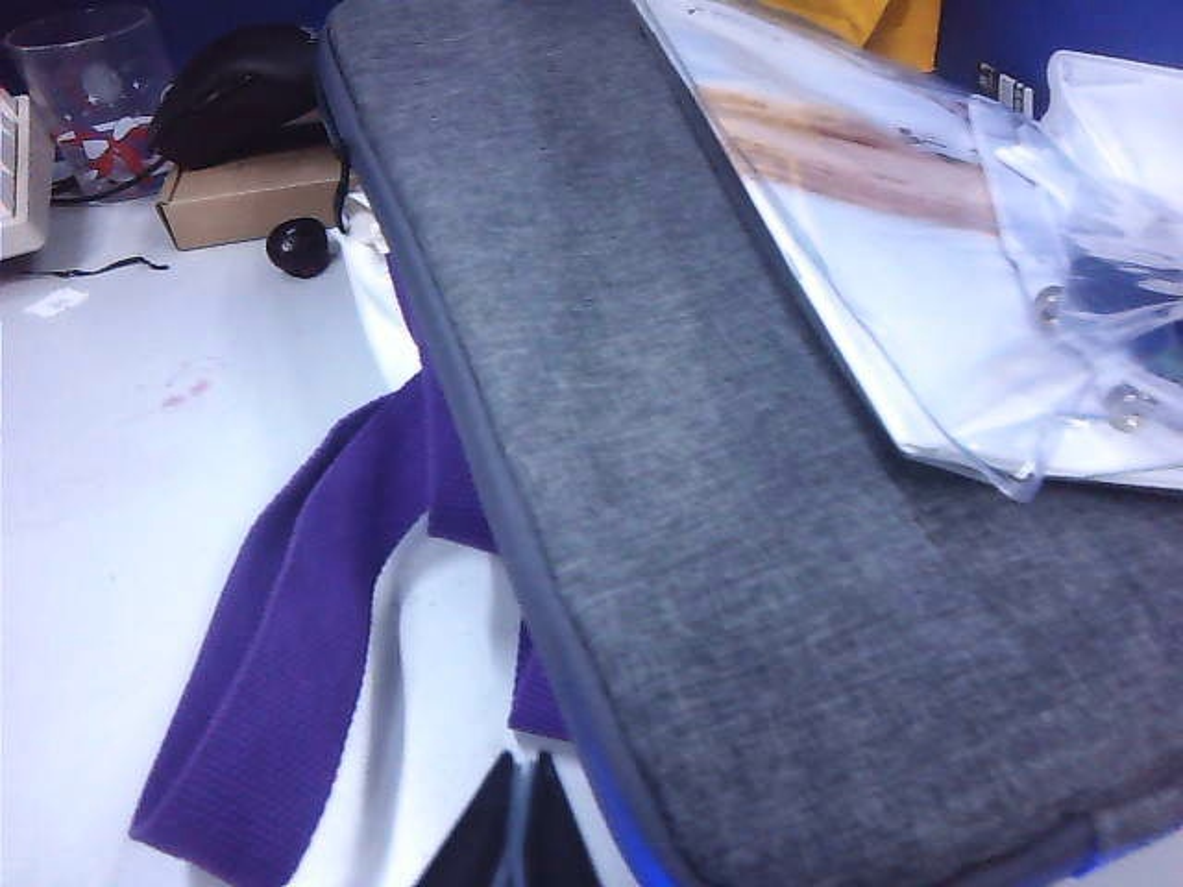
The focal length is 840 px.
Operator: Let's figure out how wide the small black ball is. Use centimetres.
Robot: The breadth of the small black ball is about 3.0 centimetres.
